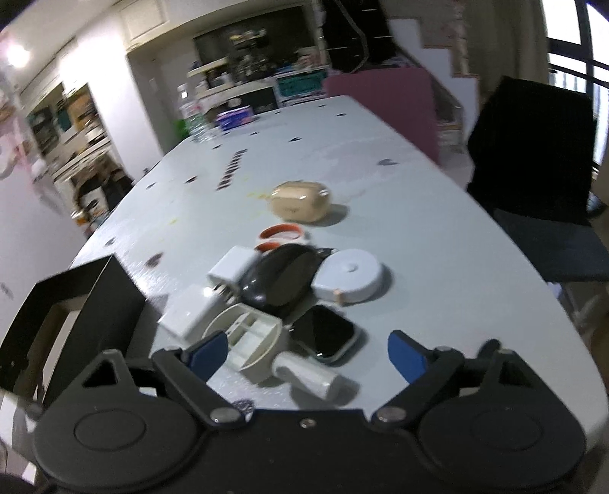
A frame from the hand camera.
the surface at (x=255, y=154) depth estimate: 57.1 cm
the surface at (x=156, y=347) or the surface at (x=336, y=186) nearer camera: the surface at (x=156, y=347)
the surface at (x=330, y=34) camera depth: 136.9 cm
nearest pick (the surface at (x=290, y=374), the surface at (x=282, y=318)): the surface at (x=290, y=374)
